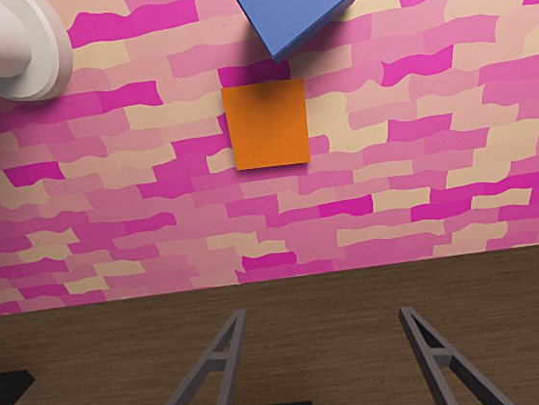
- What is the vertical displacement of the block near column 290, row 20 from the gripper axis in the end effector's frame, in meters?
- 0.113 m up
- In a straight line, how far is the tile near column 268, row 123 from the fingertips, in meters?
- 0.201 m
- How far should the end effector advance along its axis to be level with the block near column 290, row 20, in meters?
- 0.141 m
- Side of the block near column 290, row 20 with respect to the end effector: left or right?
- left
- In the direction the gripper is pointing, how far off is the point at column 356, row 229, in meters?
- 0.200 m
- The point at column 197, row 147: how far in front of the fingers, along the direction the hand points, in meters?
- 0.203 m
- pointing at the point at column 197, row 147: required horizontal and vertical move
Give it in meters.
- 0.104 m left / 0.022 m up
